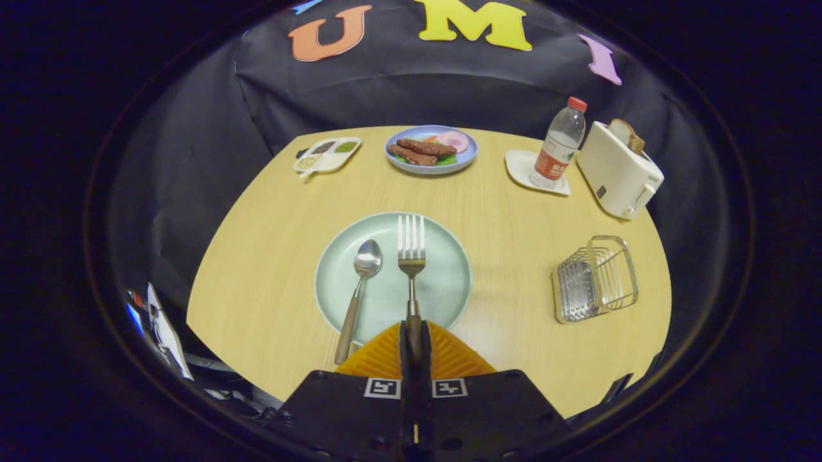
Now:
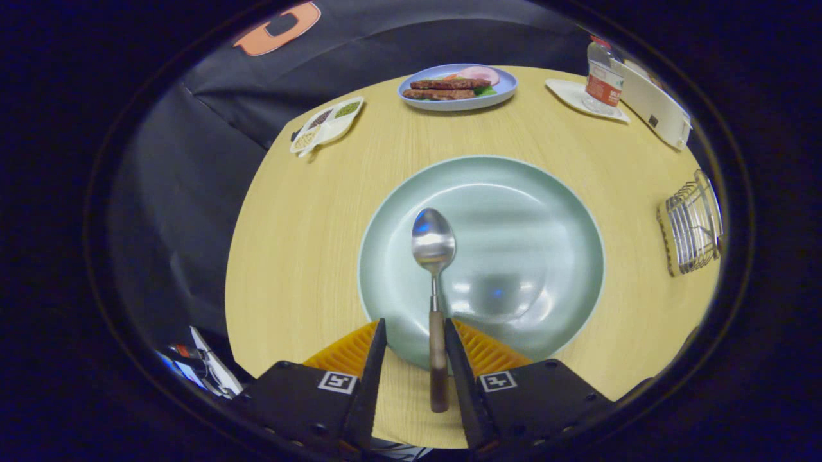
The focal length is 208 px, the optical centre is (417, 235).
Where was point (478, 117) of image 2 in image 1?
[432, 181]
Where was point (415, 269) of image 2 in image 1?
[352, 274]
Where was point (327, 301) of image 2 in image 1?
[290, 285]
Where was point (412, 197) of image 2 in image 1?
[364, 230]
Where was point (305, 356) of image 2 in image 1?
[260, 322]
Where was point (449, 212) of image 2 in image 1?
[383, 244]
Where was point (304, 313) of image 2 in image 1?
[270, 290]
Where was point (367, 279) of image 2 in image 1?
[321, 273]
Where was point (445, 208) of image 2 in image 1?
[381, 241]
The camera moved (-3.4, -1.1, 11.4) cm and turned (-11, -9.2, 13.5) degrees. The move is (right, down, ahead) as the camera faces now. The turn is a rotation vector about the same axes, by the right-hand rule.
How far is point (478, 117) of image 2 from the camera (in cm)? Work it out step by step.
Match in image 1: (432, 181)
Lens distortion: too large to triangulate
Depth by eye: about 23.8 cm
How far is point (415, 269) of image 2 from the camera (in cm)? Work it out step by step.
Match in image 1: (352, 274)
Lens distortion: too large to triangulate
Depth by eye: about 18.3 cm
